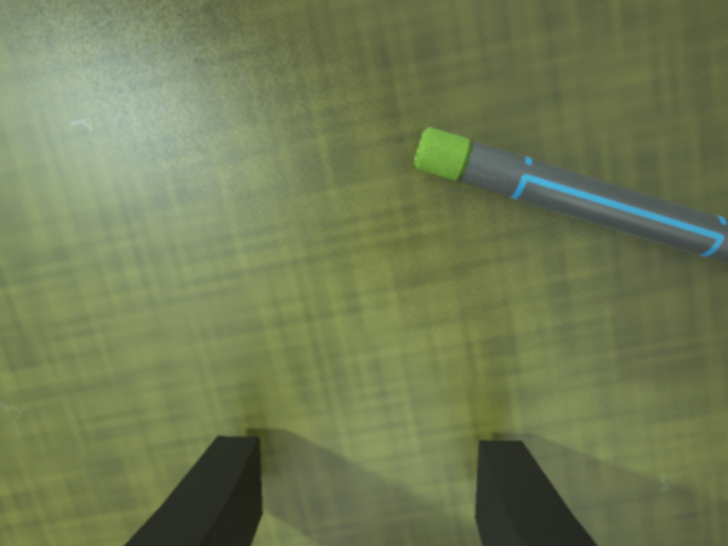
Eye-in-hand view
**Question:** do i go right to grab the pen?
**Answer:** yes

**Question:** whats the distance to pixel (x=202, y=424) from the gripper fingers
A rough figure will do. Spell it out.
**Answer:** four centimetres

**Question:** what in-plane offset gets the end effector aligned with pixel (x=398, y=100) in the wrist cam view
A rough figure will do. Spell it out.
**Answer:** one centimetre to the right / eight centimetres up

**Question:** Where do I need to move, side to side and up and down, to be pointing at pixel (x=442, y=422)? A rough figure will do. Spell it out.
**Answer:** two centimetres to the right / one centimetre up

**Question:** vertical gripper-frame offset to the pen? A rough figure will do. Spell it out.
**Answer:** six centimetres up

